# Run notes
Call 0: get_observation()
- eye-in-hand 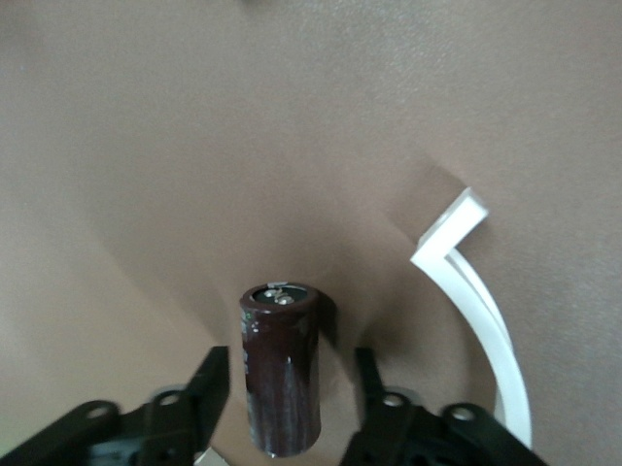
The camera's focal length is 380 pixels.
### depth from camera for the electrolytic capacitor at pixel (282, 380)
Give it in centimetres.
13.0

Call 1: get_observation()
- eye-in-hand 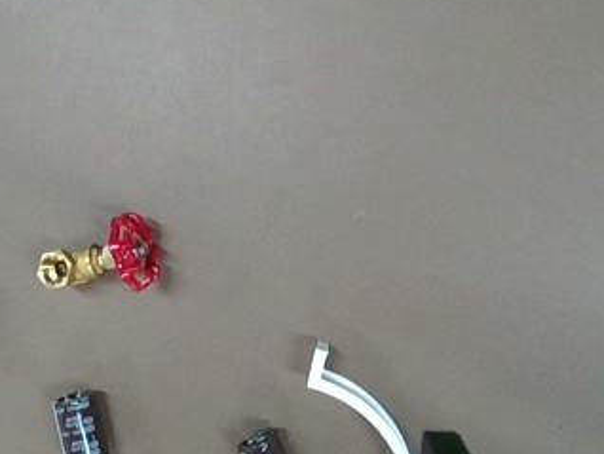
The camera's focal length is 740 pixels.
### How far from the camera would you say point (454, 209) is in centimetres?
48.4

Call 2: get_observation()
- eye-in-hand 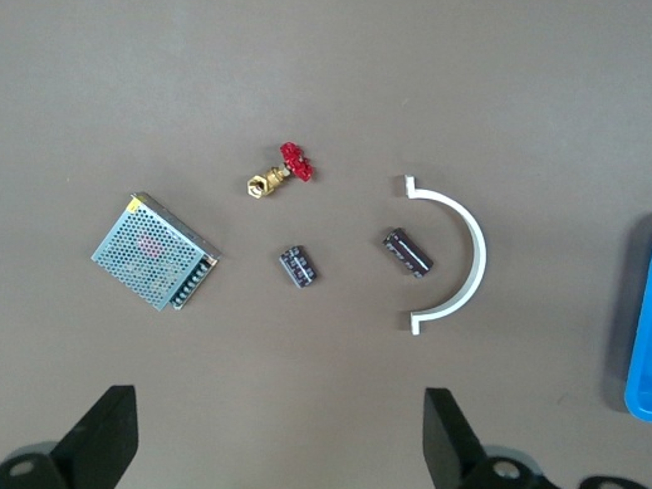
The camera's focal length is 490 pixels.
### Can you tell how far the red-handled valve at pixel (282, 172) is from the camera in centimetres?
57.6

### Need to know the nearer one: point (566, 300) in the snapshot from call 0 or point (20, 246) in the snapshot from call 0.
point (566, 300) in the snapshot from call 0

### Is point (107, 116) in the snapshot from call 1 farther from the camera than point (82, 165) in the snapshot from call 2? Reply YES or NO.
NO.

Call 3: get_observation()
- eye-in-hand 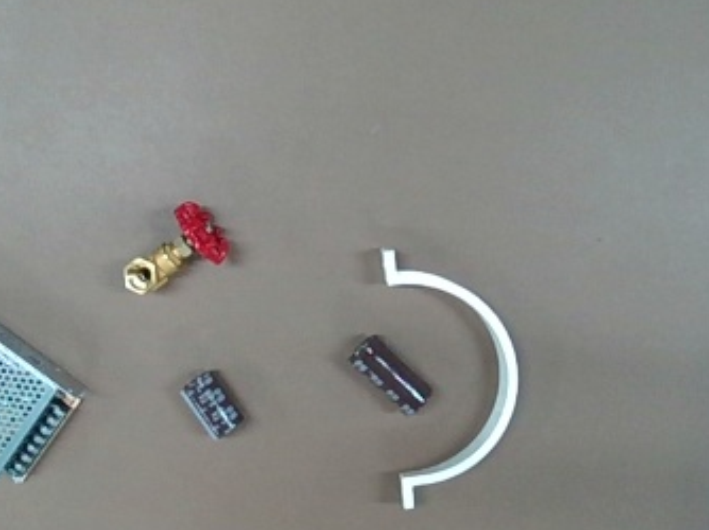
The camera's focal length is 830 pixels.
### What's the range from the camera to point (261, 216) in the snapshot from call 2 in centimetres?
61.7

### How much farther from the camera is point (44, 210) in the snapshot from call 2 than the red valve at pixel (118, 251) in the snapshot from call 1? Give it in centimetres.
16.7

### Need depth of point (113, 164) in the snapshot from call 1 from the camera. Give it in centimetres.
50.1

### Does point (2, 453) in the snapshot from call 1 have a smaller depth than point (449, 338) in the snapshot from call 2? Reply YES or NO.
YES.

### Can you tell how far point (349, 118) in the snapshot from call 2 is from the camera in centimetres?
58.9

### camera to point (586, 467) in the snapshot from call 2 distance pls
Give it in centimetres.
67.4

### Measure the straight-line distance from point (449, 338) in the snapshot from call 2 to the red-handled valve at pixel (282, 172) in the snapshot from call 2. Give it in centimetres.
30.4

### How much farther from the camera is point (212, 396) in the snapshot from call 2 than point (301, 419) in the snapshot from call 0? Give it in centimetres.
53.3

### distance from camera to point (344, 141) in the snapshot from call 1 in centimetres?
48.7

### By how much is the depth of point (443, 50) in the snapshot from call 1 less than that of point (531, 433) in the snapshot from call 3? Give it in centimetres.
17.1

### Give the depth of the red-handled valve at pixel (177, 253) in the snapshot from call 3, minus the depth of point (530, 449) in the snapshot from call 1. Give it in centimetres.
10.7

